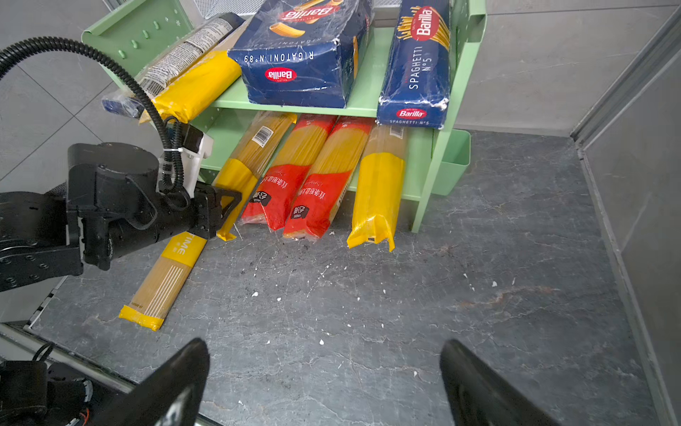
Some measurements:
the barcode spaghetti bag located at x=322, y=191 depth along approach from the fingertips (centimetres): 29
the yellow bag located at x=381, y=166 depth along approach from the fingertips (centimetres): 32
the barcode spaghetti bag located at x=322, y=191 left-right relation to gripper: left
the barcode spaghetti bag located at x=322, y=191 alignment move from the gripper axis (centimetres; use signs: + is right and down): (-1, +5)
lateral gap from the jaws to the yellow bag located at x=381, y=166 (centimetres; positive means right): +8
